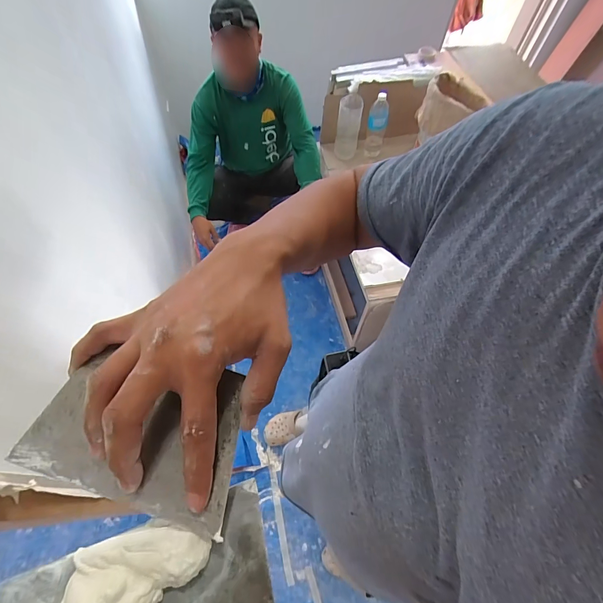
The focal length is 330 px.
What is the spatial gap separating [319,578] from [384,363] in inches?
48.01

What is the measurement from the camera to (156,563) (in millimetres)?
192

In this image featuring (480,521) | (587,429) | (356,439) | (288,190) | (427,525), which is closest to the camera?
(587,429)

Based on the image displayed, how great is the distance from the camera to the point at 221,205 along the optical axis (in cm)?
156.5

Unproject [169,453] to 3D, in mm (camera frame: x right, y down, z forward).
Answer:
(-89, 102, 224)

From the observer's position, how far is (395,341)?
0.995 ft

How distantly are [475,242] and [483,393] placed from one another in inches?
4.15

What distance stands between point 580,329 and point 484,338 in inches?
2.10

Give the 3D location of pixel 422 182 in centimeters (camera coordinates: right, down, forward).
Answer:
(10.8, -10.6, 29.7)

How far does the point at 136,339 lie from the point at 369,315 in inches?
40.49

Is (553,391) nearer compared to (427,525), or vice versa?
(553,391)

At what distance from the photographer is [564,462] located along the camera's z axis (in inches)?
7.14

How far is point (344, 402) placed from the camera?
1.299ft

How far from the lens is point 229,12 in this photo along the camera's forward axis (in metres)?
1.018

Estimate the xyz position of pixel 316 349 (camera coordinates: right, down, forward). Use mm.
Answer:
(69, 224, 1569)

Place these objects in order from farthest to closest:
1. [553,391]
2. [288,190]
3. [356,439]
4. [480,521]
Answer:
[288,190]
[356,439]
[480,521]
[553,391]

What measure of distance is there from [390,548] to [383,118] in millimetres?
1528

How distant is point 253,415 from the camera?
0.235 metres

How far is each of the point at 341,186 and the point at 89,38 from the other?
0.963 meters

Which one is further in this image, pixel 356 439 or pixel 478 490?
pixel 356 439

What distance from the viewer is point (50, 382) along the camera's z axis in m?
0.450

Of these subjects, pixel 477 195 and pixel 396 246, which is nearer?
pixel 477 195

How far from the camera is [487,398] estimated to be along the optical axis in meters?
0.226
